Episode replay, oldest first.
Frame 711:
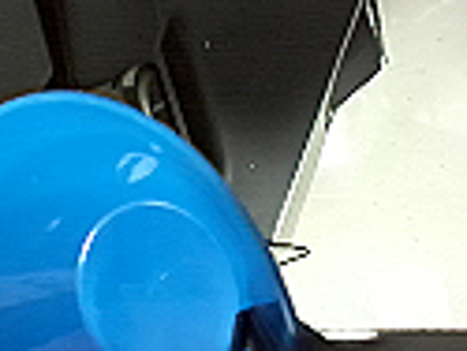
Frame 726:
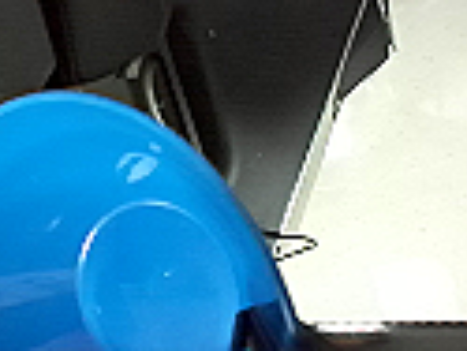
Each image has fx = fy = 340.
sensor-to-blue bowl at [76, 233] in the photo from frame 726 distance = 16.8cm
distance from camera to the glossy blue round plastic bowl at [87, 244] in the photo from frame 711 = 17.3cm
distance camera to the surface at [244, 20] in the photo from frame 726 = 38.7cm
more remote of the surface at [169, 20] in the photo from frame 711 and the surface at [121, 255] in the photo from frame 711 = the surface at [169, 20] in the photo from frame 711
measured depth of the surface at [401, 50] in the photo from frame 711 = 61.4cm
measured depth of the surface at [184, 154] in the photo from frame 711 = 12.0cm
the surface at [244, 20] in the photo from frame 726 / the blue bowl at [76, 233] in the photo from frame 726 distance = 31.5cm
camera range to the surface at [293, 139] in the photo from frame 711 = 39.7cm
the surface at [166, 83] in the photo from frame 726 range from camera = 38.2cm
